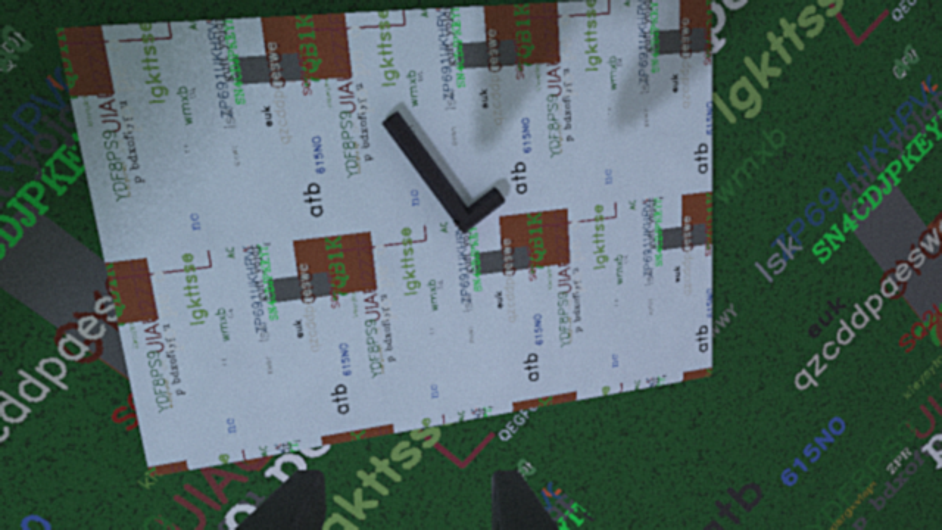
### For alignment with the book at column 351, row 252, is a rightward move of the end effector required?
nope

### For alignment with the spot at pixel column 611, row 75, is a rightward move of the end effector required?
yep

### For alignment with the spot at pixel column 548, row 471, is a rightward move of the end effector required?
yep

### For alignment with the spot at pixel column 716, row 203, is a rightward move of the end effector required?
yep

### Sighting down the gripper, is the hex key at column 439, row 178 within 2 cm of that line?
nope

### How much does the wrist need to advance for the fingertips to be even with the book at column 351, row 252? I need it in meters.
0.093 m

